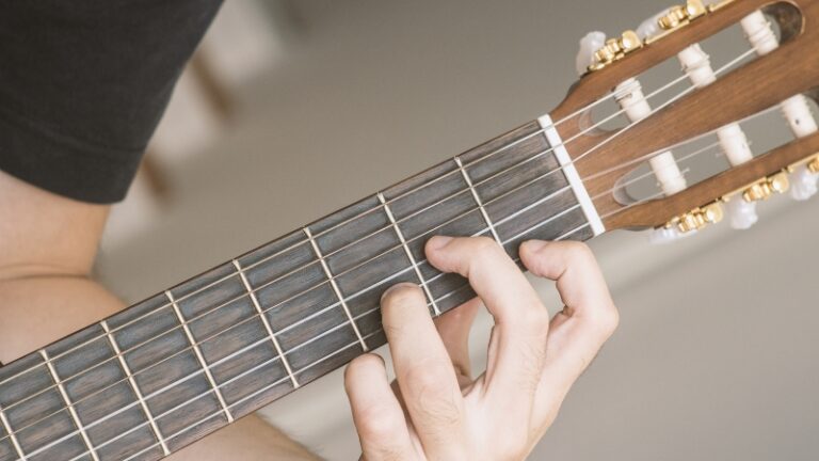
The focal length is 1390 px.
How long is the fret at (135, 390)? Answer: 58 mm.
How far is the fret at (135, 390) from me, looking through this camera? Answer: 542 mm.
